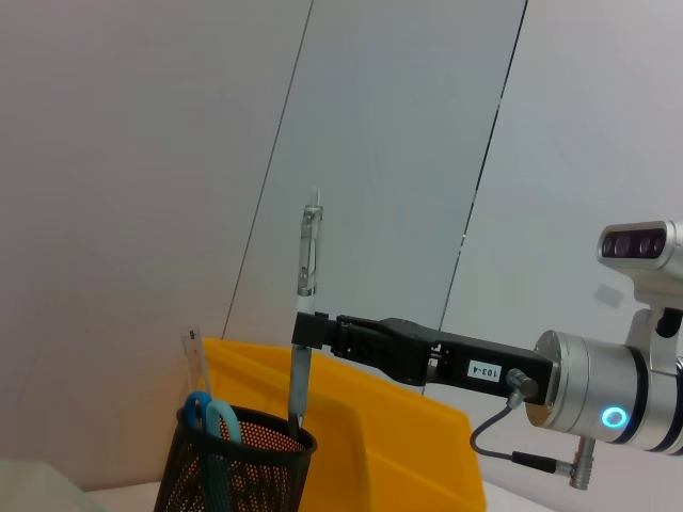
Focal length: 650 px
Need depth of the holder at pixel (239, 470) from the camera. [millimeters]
Roughly 340 millimeters from the viewpoint.
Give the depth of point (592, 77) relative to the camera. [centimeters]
It's 84.2 centimeters away.
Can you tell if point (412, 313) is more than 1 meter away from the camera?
No.
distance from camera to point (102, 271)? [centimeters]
Around 46.5 centimeters.
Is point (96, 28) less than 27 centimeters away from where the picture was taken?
No.
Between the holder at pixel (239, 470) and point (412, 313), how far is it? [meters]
Approximately 0.517 meters.
